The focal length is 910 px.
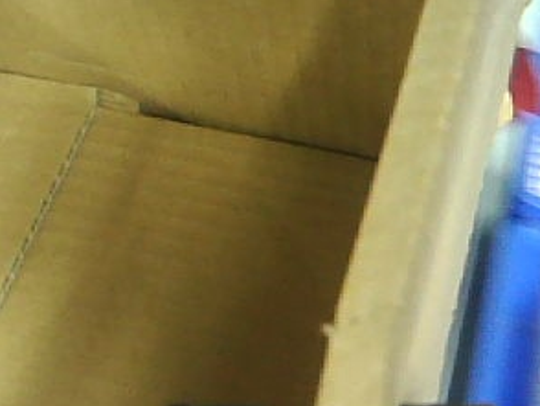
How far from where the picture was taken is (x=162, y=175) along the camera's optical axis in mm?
349

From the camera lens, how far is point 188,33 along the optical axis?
31.3cm

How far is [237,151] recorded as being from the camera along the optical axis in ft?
1.152

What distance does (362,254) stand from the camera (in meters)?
0.115

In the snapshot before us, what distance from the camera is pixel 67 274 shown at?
1.083ft

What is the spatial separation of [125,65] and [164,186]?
0.047 meters

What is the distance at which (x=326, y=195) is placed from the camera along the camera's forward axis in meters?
0.338

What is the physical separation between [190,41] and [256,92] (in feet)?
0.100

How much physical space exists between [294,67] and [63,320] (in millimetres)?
119

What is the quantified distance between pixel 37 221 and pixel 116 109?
5.5 cm

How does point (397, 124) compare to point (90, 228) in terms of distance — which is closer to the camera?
point (397, 124)

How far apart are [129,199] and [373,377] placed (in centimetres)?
25.0

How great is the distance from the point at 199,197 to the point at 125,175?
0.100 feet

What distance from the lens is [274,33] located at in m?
0.298

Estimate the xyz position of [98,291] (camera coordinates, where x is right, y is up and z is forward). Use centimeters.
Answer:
(-6.0, -3.1, 32.5)

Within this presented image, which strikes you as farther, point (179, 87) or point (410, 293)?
point (179, 87)

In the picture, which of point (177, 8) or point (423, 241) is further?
point (177, 8)

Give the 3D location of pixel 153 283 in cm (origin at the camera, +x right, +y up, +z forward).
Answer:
(-4.1, -2.9, 32.5)

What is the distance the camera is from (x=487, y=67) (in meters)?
0.151

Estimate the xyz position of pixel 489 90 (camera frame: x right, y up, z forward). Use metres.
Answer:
(0.038, 0.020, 0.157)

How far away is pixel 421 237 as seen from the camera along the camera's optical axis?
11.6 cm
